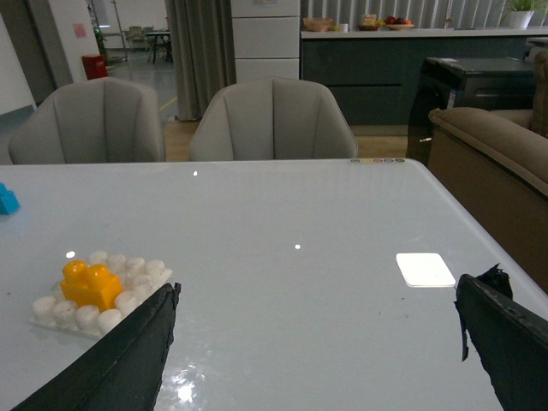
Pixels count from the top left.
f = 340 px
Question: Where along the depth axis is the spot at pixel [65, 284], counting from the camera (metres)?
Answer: Its depth is about 0.416 metres.

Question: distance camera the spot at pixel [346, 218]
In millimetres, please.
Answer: About 637 millimetres from the camera.

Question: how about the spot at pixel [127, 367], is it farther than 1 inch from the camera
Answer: Yes.

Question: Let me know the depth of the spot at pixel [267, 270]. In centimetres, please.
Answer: It's about 51.2 centimetres away.

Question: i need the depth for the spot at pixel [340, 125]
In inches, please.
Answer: Approximately 36.9 inches.

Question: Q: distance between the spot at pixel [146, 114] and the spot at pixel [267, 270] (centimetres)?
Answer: About 72.8 centimetres apart.

